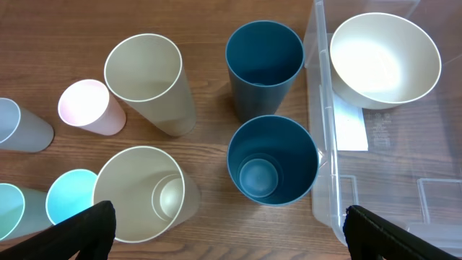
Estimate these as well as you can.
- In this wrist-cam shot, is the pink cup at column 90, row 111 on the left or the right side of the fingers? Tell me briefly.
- Left, no doubt.
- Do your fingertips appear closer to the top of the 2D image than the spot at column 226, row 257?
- Yes.
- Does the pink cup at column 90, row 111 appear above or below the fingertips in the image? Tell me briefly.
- The pink cup at column 90, row 111 appears above the fingertips in the image.
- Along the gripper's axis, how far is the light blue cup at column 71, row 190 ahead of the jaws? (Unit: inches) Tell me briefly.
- Something like 8 inches.
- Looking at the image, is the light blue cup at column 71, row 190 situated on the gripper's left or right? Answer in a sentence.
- I'd say left.
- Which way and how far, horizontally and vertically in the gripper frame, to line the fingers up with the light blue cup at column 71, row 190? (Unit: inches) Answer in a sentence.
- Move 9 inches to the left and 6 inches down.
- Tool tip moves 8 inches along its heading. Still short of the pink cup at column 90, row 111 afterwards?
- yes
